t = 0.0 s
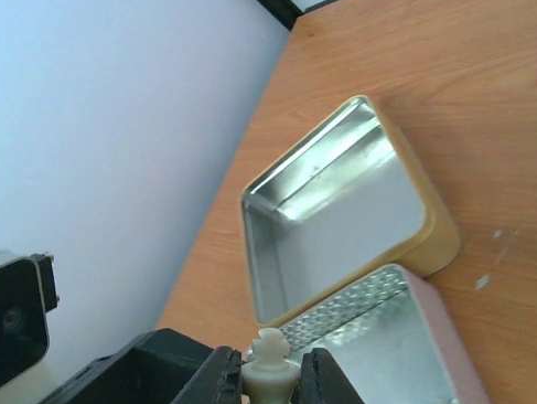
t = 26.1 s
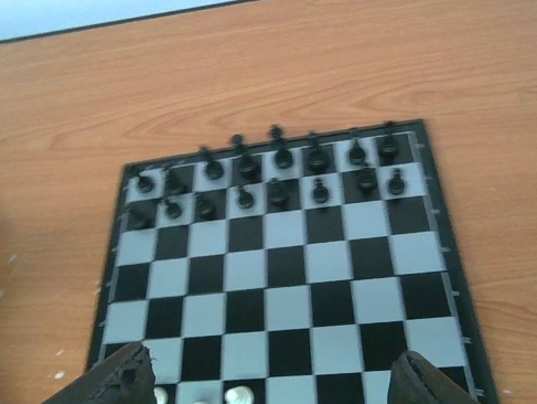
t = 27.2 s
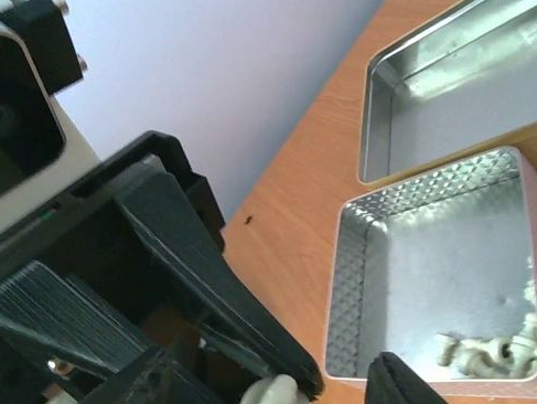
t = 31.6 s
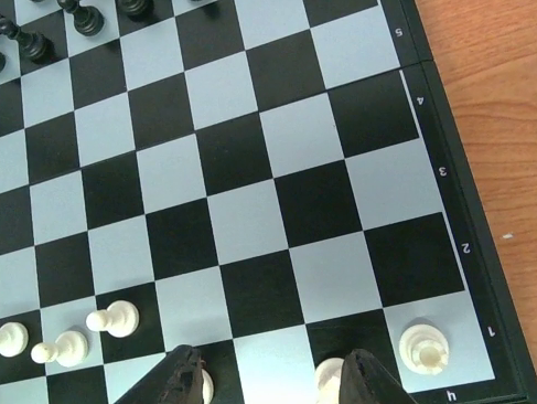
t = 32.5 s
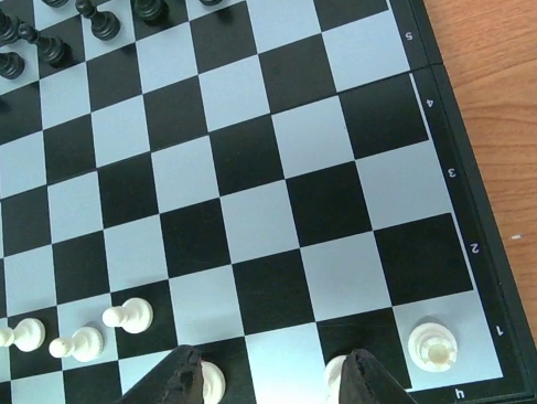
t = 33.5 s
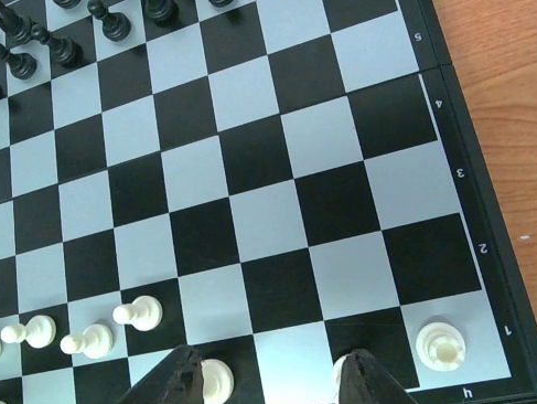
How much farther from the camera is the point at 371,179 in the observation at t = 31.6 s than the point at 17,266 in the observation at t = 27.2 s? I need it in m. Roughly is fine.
0.06
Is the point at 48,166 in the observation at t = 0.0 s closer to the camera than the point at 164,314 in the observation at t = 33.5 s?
no
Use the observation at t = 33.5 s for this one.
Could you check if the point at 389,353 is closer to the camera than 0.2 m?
yes
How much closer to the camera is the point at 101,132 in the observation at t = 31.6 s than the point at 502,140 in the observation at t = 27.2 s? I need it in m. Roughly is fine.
0.11
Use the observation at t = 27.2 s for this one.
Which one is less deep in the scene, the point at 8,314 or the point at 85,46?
point at 8,314
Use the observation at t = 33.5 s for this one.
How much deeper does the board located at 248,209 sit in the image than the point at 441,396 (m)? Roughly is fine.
0.04
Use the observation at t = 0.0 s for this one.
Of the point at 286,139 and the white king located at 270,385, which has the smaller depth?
white king located at 270,385
